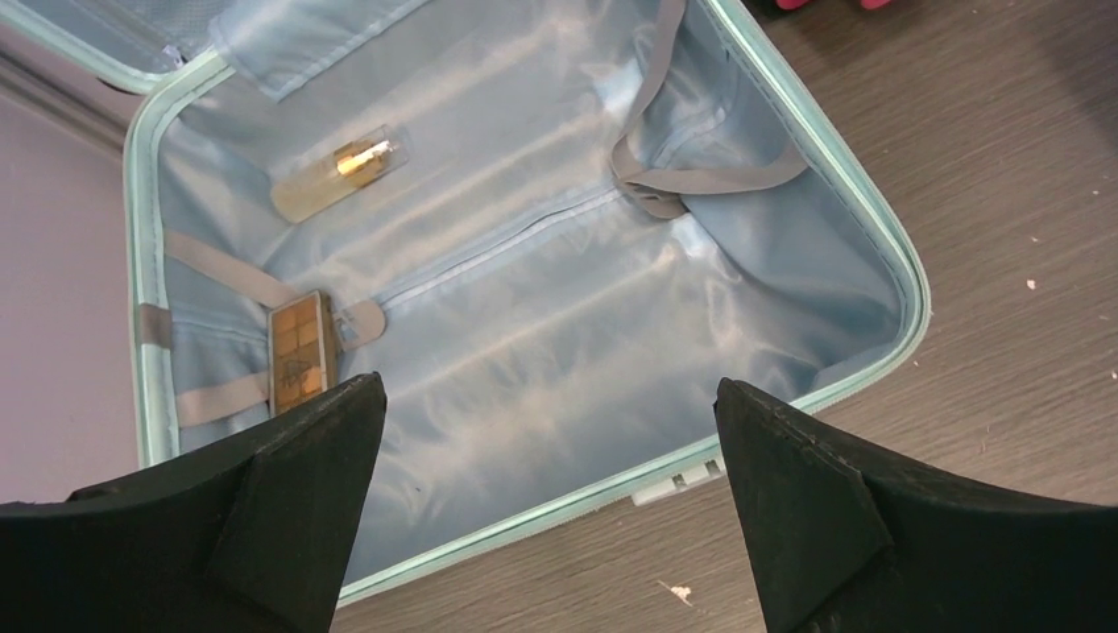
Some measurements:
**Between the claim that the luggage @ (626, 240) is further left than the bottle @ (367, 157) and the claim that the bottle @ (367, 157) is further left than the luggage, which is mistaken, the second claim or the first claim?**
the first claim

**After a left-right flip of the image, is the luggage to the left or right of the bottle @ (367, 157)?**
left

